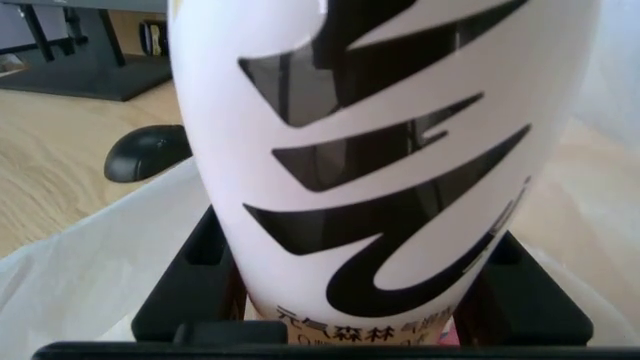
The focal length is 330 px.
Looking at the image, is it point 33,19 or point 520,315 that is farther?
point 33,19

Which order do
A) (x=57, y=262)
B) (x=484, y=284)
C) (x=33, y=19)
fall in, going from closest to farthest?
(x=484, y=284), (x=57, y=262), (x=33, y=19)

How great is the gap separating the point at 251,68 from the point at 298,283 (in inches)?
1.70

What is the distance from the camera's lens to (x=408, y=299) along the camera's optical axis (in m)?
0.069

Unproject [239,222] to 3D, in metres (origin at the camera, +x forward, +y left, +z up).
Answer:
(0.065, 0.016, -0.008)

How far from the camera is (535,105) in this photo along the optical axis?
50 mm

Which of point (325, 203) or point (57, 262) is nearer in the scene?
point (325, 203)

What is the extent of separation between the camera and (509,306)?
7.0 centimetres

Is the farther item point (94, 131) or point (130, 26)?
point (130, 26)

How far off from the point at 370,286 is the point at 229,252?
4.1 cm

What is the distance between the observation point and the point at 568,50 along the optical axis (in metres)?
0.048

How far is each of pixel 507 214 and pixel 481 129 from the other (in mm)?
23

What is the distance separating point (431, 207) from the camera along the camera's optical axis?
56 millimetres

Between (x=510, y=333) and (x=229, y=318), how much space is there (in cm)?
6.0

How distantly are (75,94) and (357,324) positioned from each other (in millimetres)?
531

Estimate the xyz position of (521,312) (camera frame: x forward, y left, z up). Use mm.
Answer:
(69, -43, -28)

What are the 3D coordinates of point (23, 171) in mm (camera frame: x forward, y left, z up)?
(299, 272, 8)

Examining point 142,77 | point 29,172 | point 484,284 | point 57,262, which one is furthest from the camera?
point 142,77

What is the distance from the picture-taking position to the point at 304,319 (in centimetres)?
7.5

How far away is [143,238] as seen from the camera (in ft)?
0.758

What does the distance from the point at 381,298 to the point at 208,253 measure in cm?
4.8

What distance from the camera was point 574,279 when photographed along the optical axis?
0.553 feet

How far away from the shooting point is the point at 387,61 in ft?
0.141
